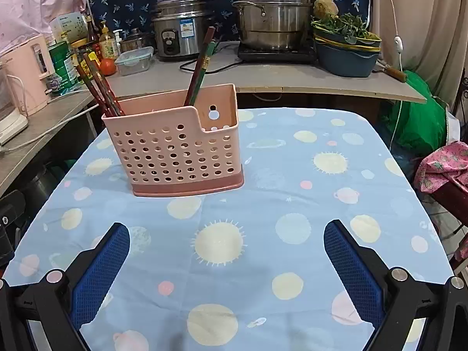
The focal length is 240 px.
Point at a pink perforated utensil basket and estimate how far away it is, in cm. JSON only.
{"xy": [173, 148], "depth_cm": 32.0}
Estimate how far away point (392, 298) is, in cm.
5.1
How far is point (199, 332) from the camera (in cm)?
20.1
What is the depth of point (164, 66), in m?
0.856
